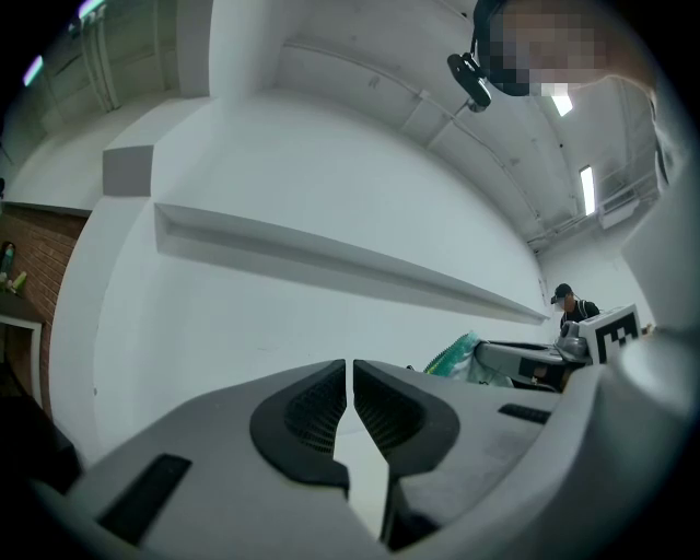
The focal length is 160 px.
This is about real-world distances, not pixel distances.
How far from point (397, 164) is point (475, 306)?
1256 mm

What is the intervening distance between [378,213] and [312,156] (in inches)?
18.63

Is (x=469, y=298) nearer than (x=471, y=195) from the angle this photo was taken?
Yes

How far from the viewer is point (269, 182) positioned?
602 mm

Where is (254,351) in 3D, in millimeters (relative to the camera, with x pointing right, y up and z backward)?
(-353, -264, -539)

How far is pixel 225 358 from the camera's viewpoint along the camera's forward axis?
0.49 meters

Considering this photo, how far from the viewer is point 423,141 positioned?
1.42 metres

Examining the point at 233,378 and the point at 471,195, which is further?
the point at 471,195

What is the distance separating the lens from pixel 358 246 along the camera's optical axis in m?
0.66

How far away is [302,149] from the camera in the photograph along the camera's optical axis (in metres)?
0.74

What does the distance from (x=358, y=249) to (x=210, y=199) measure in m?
0.63

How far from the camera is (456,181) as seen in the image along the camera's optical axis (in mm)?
1482

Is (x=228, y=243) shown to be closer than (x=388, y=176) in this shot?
Yes

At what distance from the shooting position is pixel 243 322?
0.56m

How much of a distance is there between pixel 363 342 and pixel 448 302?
69.5 cm

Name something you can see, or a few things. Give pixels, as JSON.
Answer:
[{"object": "pouch", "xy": [453, 356]}]

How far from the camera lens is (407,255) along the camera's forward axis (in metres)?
0.76

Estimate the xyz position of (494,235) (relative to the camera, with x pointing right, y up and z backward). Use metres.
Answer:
(1.609, 0.502, -1.452)
